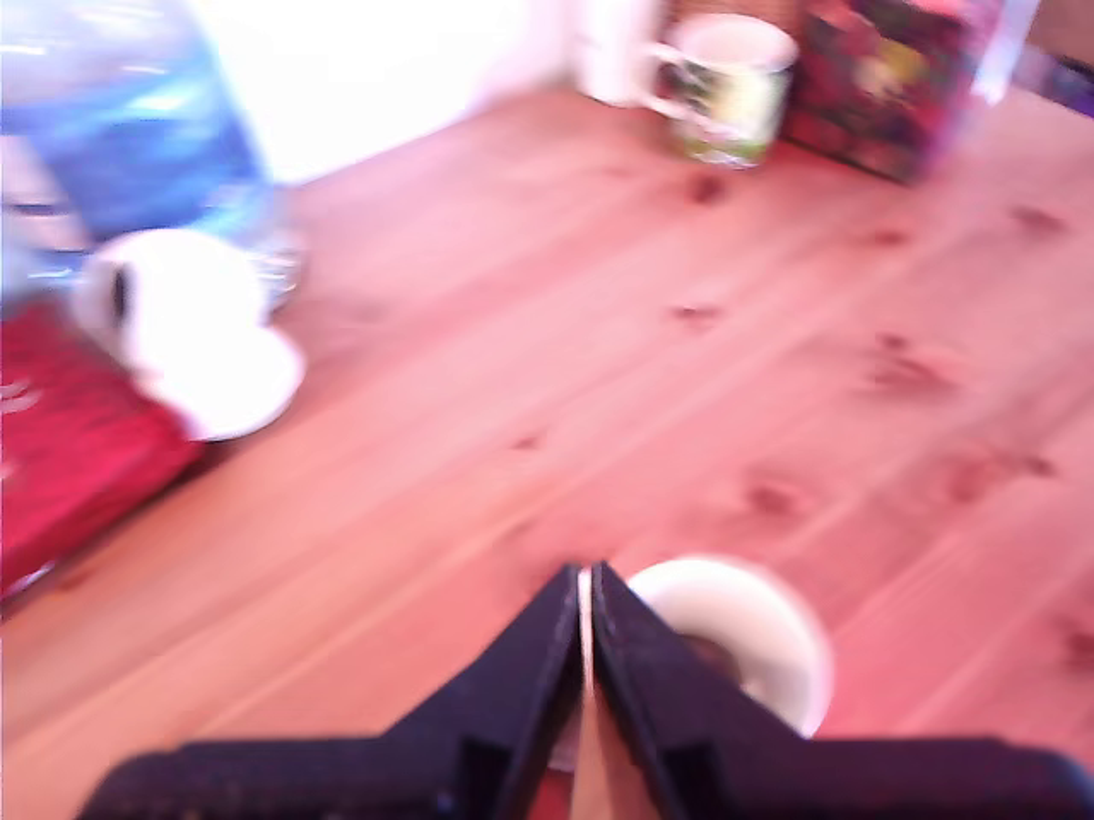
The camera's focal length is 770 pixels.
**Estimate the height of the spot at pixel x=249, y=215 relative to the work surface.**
Its height is 8 cm.

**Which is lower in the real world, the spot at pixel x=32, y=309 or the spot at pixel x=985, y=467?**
The spot at pixel x=985, y=467 is lower.

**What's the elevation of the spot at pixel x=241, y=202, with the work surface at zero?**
Its height is 9 cm.

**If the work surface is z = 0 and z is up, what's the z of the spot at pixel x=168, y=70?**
Its height is 17 cm.

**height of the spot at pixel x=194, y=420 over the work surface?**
It's 3 cm up.

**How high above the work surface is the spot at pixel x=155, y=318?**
Its height is 10 cm.

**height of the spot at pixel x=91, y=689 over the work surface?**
Its height is 0 cm.

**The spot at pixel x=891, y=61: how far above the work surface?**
Its height is 8 cm.

